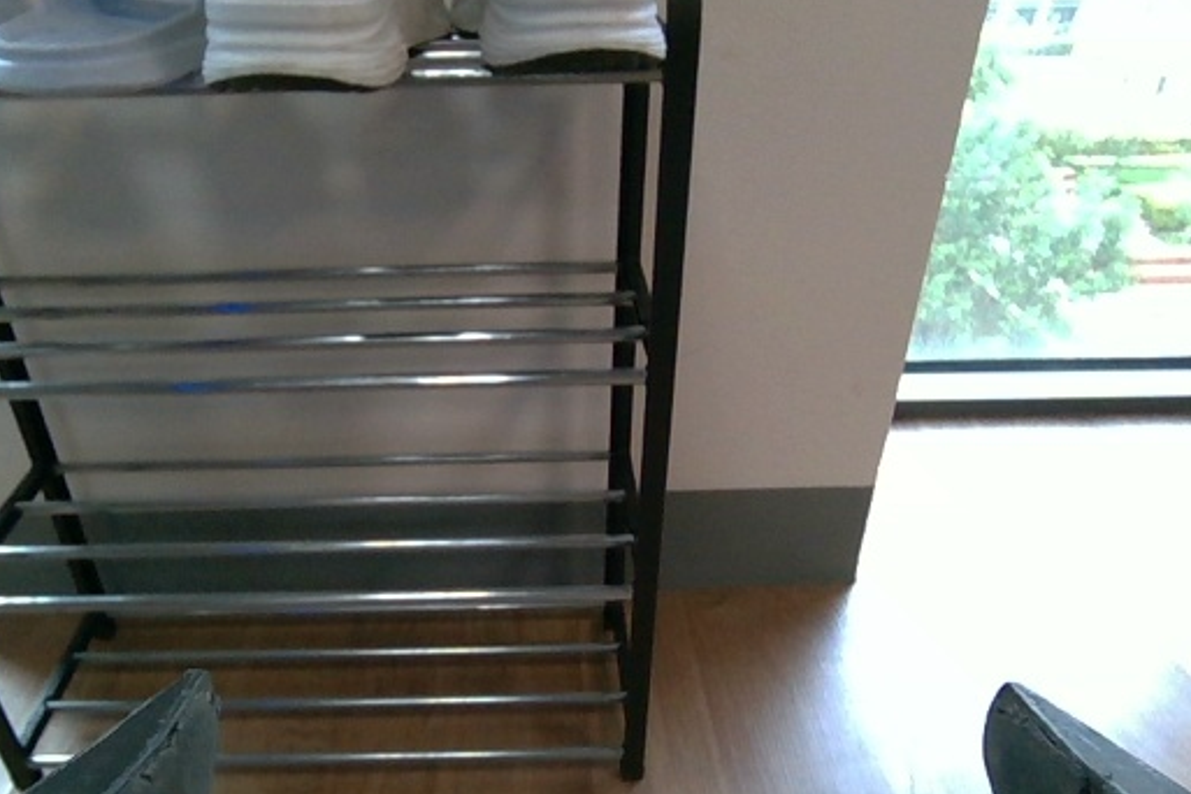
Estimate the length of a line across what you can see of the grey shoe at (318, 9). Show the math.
Physical span ≈ 10.6 cm
Edge pixels: (207, 9), (444, 9)
Span in pixels = 444 − 207 = 237 px
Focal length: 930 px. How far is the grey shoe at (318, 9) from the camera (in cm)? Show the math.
Distance = focal length × physical span ÷ span in pixels = 930 × 10.6 ÷ 237 = 41.6 cm
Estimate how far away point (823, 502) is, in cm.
88.0
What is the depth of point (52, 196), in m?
0.678
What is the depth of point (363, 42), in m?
0.399
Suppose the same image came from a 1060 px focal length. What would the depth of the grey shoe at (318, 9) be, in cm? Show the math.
Distance = focal length × physical span ÷ span in pixels = 1060 × 10.6 ÷ 237 = 47.4 cm
